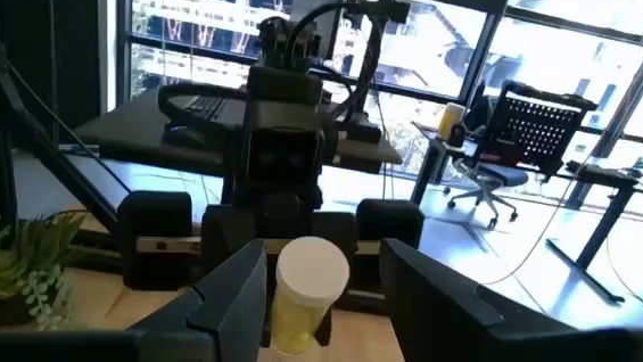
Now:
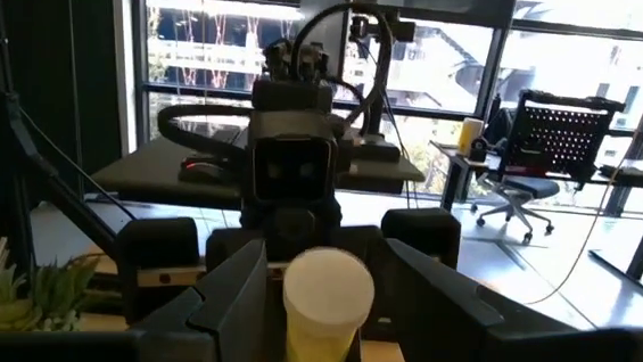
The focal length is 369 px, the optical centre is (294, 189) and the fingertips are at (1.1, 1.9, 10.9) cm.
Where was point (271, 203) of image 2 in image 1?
[261, 186]
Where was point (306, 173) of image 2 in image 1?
[295, 162]
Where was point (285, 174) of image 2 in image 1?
[276, 161]
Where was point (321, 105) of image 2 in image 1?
[312, 97]
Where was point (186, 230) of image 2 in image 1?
[183, 205]
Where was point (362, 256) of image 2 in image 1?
[339, 240]
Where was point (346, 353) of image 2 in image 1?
[321, 320]
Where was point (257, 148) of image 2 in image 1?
[253, 137]
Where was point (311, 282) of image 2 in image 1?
[300, 265]
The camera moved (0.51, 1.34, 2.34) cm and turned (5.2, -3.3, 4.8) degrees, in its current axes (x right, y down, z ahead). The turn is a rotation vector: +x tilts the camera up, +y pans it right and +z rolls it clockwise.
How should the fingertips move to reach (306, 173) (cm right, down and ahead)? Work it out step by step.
Same point in image 1: (295, 162)
Lens distortion: small
Corrected for the turn = (295, 162) rotated by (-5.2, 3.3, -4.8) degrees = (315, 195)
Shift in y = 195 - 173 = 22 px
Pixels from centre = 195 - 189 = 6 px
Depth = (focal length * move down - pixels from centre * move ahead) / shift = (369 * 1.34 - 6 * 2.34) / 22 = (494.46 - 14.04) / 22 = 480.42 / 22 = 21.8 cm
Right of the camera = (x - centre x) * depth / focal length = (306 - 294) * 21.8 / 369 = 0.7 cm
Down from the camera = (y - centre y) * depth / focal length = (173 - 189) * 21.8 / 369 = -0.9 cm
From the fingertips = (right, down, depth) - fingertips = (0.7, -0.9, 21.8) - (1.1, 1.9, 10.9) = (-0.4, -2.8, 10.9) cm
Between the fingers? no
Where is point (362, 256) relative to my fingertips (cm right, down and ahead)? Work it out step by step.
Same point in image 1: (339, 240)
Lens distortion: small, but the shift is too small to rely on once the turn is undone
Depth ~ 20.8 cm
Right of the camera = (x - centre x) * depth / focal length = (362 - 294) * 20.8 / 369 = 3.8 cm
Down from the camera = (y - centre y) * depth / focal length = (256 - 189) * 20.8 / 369 = 3.8 cm
From the fingertips = (right, down, depth) - fingertips = (3.8, 3.8, 20.8) - (1.1, 1.9, 10.9) = (2.7, 1.9, 9.9) cm
Between the fingers? no
